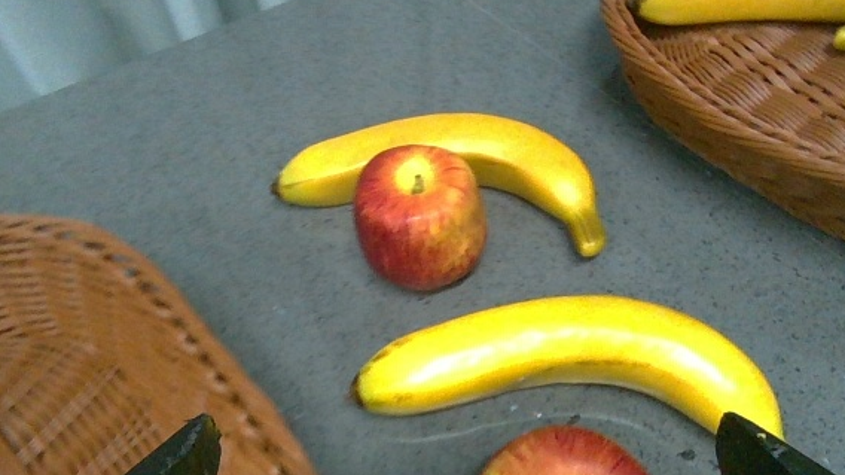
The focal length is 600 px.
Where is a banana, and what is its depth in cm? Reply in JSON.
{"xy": [643, 346], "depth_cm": 26.0}
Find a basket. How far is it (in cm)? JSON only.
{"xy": [70, 361], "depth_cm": 29.6}
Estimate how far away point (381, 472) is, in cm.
26.9
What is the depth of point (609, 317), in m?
0.27
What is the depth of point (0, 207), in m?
0.38
